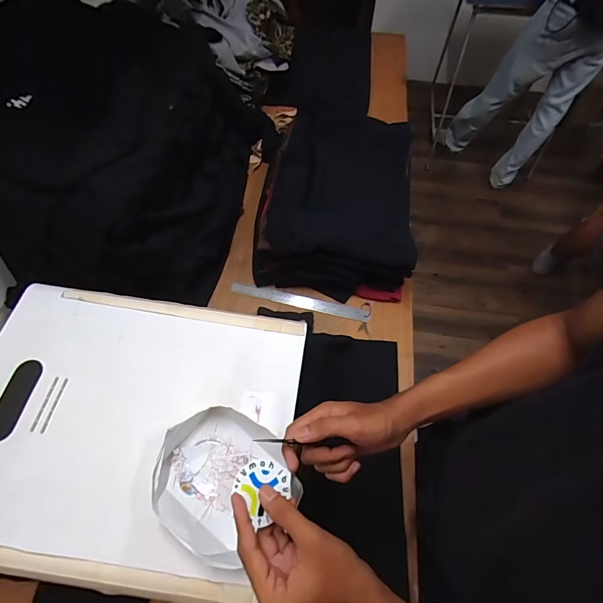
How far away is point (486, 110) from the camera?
1962 millimetres

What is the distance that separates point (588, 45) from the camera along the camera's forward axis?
1.542 metres

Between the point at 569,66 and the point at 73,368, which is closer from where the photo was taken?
the point at 73,368

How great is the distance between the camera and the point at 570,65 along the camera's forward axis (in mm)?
1611

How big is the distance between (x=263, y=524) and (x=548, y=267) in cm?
183.4

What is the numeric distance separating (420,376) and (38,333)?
1350 millimetres

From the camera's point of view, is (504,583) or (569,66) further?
(569,66)

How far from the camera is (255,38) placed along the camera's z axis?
3.375 feet

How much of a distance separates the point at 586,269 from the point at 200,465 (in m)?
1.894

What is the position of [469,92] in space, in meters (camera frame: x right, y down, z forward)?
(1.113, -1.381, 2.393)

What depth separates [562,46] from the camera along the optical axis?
1560 mm

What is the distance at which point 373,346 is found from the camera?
2.526 feet

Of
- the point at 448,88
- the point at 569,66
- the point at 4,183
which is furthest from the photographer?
the point at 448,88

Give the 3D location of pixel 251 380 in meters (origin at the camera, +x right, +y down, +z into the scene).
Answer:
(-0.080, 0.125, 0.575)

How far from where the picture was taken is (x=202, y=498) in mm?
490

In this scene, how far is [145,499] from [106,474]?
68 millimetres

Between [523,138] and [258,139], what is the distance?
163.9cm

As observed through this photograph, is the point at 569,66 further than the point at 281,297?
Yes

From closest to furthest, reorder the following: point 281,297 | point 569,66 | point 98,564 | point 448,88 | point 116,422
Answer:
point 98,564
point 116,422
point 281,297
point 569,66
point 448,88

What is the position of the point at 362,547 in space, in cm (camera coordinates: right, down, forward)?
(10.3, 41.5, 61.0)

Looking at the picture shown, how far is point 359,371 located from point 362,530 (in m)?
0.274

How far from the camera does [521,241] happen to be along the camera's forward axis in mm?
1958

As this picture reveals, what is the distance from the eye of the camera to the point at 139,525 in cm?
48.2
